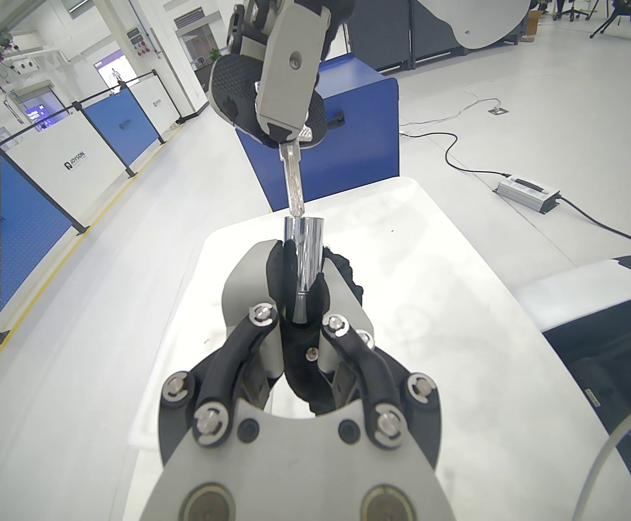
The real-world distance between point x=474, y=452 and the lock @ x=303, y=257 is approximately 31 centimeters.
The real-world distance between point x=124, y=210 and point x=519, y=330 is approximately 364 centimeters.
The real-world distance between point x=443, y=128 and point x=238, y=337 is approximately 253 centimeters.
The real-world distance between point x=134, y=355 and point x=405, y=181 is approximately 156 centimeters.
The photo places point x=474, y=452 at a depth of 24 centimeters.
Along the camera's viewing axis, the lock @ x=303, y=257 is 11 centimeters out.
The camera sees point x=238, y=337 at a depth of 8 centimeters.
